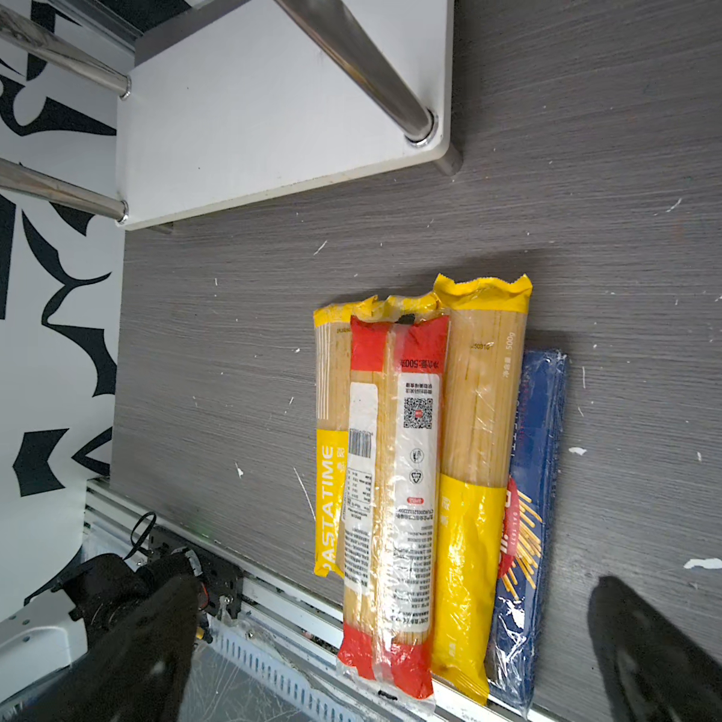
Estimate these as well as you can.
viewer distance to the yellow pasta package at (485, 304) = 32.3 cm
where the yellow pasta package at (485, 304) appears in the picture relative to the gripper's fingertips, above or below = Above
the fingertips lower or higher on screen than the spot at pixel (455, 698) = Higher
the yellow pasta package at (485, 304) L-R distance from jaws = Right: 6.1 cm
